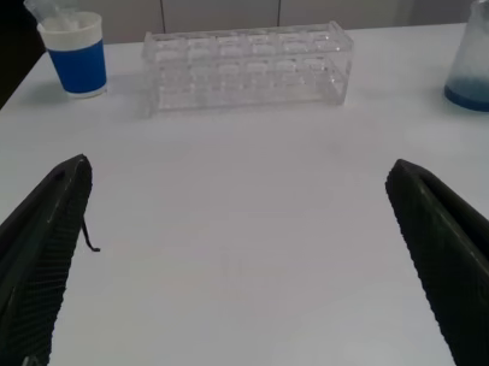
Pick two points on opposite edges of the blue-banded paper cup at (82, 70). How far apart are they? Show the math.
Real size ≈ 8.3 cm
Edges: (71, 30), (90, 95)
Size in the image = √((90 - 71)² + (95 - 30)²) = 68 px
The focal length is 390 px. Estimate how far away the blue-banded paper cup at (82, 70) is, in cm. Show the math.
Distance = focal length × real size / size in the image = 390 × 8.3 / 68 = 47.6 cm
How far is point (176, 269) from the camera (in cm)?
30.0
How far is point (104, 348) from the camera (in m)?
0.256
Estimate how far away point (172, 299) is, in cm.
28.1
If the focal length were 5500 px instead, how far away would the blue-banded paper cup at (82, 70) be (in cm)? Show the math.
Distance = focal length × real size / size in the image = 5500 × 8.3 / 68 = 671.3 cm
